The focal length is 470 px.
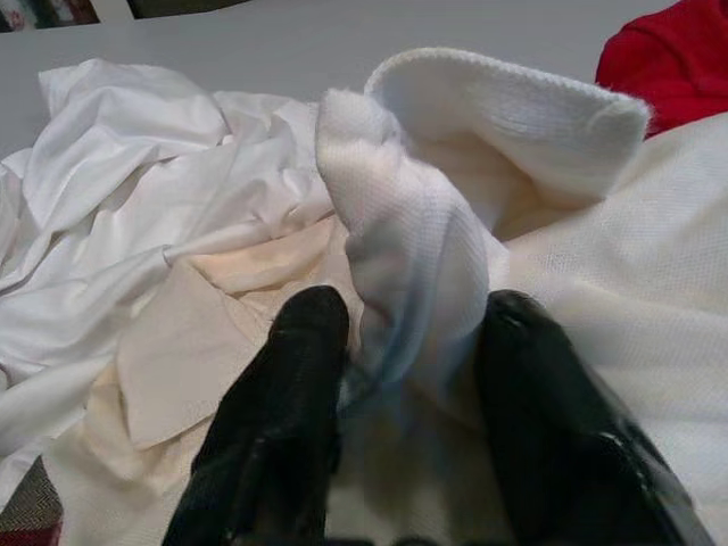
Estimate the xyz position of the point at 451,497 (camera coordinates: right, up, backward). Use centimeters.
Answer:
(1.5, -4.1, -8.3)

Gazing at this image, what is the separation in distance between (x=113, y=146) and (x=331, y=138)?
26.8cm

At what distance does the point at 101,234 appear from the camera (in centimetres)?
24.7

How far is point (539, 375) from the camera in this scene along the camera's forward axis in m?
0.067

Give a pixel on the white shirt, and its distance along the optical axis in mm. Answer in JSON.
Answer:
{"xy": [432, 262], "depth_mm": 73}

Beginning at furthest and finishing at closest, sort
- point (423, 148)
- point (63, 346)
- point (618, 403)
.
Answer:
point (63, 346) → point (423, 148) → point (618, 403)

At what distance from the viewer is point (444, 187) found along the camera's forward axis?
0.071 m

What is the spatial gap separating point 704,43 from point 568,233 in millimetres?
156

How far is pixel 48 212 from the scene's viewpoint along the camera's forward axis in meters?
0.260

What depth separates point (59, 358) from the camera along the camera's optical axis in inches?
7.60

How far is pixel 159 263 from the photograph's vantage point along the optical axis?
8.15 inches

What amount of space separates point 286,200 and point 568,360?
0.175 metres

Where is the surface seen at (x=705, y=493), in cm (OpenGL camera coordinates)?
(5.9, -3.9, -8.1)

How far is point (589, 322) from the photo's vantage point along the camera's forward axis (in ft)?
0.300

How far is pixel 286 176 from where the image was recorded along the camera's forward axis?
23.6 cm

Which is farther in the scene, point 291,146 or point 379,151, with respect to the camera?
point 291,146

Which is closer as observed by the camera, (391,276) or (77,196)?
(391,276)

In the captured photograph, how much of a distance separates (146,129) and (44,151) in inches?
2.39
